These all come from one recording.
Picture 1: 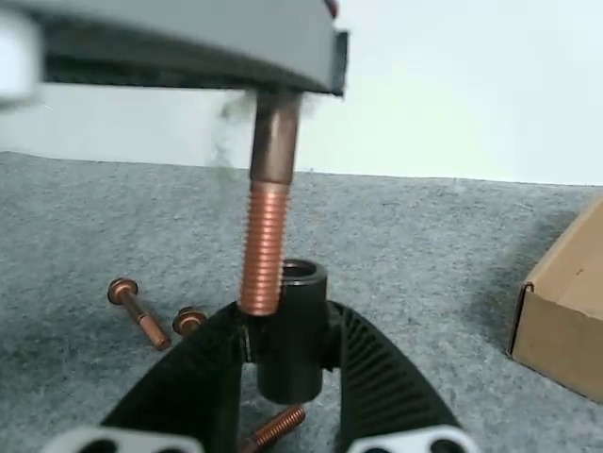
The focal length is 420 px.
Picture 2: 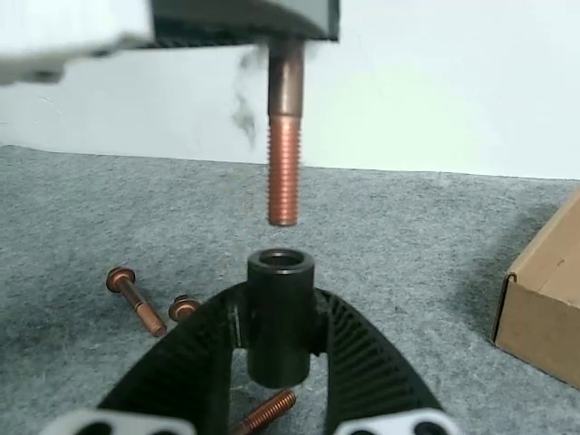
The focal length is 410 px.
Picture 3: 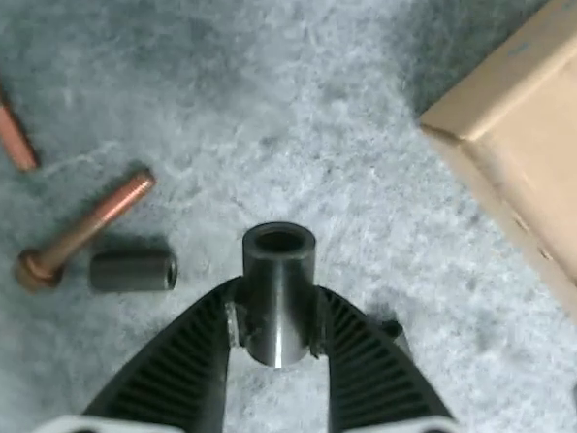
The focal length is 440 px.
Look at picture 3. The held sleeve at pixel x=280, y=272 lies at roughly 106 mm from the camera.
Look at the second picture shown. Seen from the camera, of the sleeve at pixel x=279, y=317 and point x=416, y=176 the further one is point x=416, y=176.
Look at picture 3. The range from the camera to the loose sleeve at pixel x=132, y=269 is 191 mm.
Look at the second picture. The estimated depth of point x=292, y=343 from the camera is 115 mm.
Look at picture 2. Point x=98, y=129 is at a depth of 554 mm.
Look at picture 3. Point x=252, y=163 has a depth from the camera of 188 mm.
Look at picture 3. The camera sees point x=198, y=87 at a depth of 179 mm.
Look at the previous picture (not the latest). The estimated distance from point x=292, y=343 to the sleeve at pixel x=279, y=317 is 9 mm.
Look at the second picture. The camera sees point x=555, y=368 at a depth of 205 mm.
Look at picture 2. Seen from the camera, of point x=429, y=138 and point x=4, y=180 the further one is point x=4, y=180.
